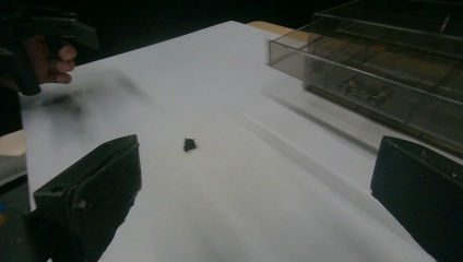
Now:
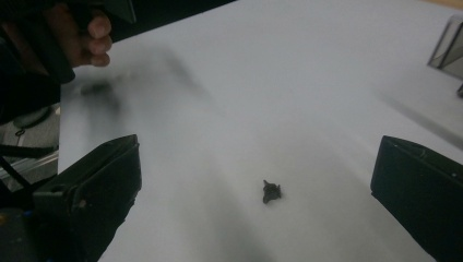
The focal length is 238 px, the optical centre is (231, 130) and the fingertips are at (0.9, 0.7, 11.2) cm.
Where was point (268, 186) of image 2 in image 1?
[186, 140]
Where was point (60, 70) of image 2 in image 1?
[30, 85]
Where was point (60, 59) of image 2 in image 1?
[31, 76]
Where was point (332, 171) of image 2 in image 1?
[229, 132]
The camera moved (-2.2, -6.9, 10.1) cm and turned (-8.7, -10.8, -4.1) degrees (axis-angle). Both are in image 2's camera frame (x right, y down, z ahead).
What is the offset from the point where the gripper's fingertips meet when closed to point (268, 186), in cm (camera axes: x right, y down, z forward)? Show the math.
Same point in image 1: (186, 140)
Lens distortion: small
Without the rotation = (186, 140) rotated by (8.7, 10.8, 4.1) degrees = (232, 102)
Disparity in y = 102 - 186 = -84 px
Pixels from centre = 102 - 130 = -28 px
Depth = (focal length * move down - pixels from centre * move ahead) / disparity = (238 * (-6.9) - (-28) * 10.1) / (-84) = (-1642.2 - (-282.8)) / (-84) = -1359.4 / (-84) = 16.2 cm
Right of the camera = (x - centre x) * depth / focal length = (268 - 231) * 16.2 / 238 = 2.5 cm
Down from the camera = (y - centre y) * depth / focal length = (186 - 130) * 16.2 / 238 = 3.8 cm
From the fingertips = (right, down, depth) - fingertips = (2.5, 3.8, 16.2) - (0.9, 0.7, 11.2) = (1.6, 3.1, 5.0) cm
If I closed now, would that point be between the fingertips? no
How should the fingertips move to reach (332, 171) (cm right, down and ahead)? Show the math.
Same point in image 1: (229, 132)
Lens distortion: small
Without the rotation = (229, 132) rotated by (8.7, 10.8, 4.1) degrees = (276, 97)
Disparity in y = 97 - 171 = -74 px
Pixels from centre = 97 - 130 = -33 px
Depth = (focal length * move down - pixels from centre * move ahead) / disparity = (238 * (-6.9) - (-33) * 10.1) / (-74) = (-1642.2 - (-333.3)) / (-74) = -1308.9 / (-74) = 17.7 cm
Right of the camera = (x - centre x) * depth / focal length = (332 - 231) * 17.7 / 238 = 7.5 cm
Down from the camera = (y - centre y) * depth / focal length = (171 - 130) * 17.7 / 238 = 3.0 cm
From the fingertips = (right, down, depth) - fingertips = (7.5, 3.0, 17.7) - (0.9, 0.7, 11.2) = (6.6, 2.3, 6.5) cm
If I closed now, would that point be between the fingertips? no
